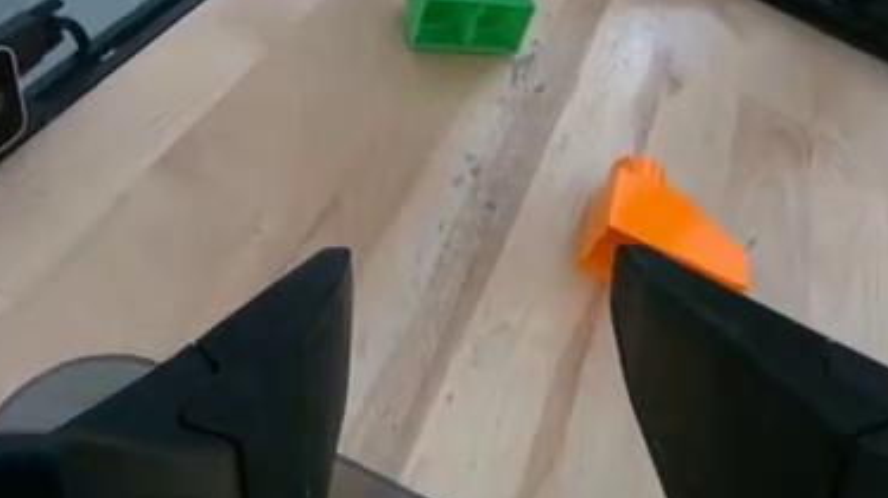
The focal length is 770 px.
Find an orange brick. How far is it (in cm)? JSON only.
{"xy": [663, 221], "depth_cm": 32.3}
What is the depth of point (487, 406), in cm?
27.7
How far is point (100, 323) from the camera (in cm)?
25.7
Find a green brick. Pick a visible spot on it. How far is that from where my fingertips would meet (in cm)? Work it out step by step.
Where the fingertips would meet: at (480, 276), depth ≈ 10.9 cm
Green brick: at (471, 8), depth ≈ 40.0 cm
Forward = object depth - fingertip depth = 40.0 - 10.9 = 29.1 cm
Right of the fingertips ≈ 2.4 cm
Down from the fingertips ≈ -9.0 cm
Distance = √(forward² + right² + down²) = √(29.1² + 2.4² + (-9.0)²) = 30.6 cm
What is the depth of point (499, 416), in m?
0.275
